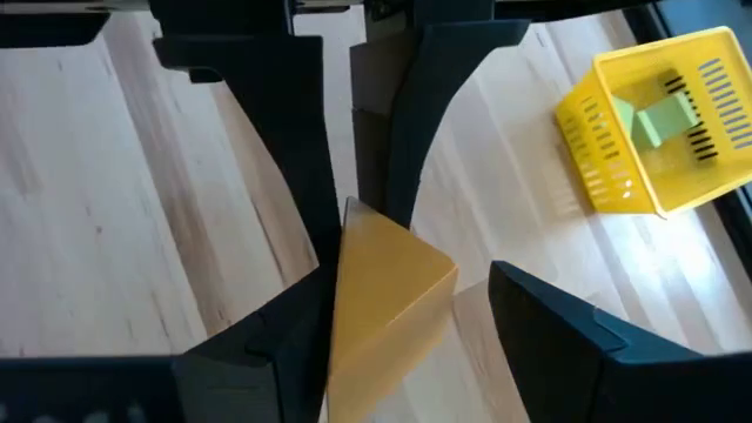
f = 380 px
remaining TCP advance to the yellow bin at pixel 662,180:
20.4 cm
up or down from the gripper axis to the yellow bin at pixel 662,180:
Down
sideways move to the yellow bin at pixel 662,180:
Right: 21.6 cm
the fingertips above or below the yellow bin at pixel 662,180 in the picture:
Below
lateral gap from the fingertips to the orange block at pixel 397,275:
Left: 0.7 cm
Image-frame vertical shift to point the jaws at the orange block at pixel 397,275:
Up
